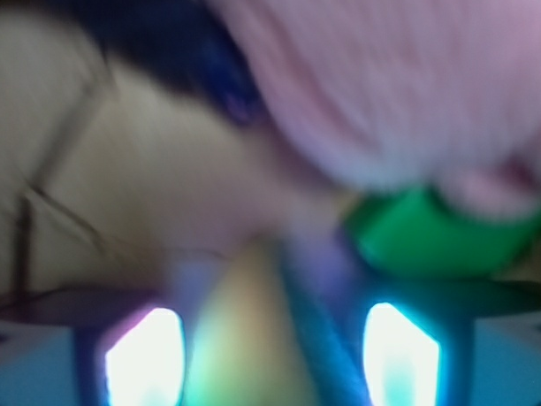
The estimated depth of point x=79, y=241 from the camera is 7 cm.
Point x=185, y=248 lies at roughly 7 cm from the camera.
The camera is separated from point x=250, y=175 by 7 cm.
The vector from point x=34, y=103 to point x=72, y=110 has a length of 1 cm.
A string stretched from point x=87, y=232 to point x=440, y=259 would measure 8 cm.
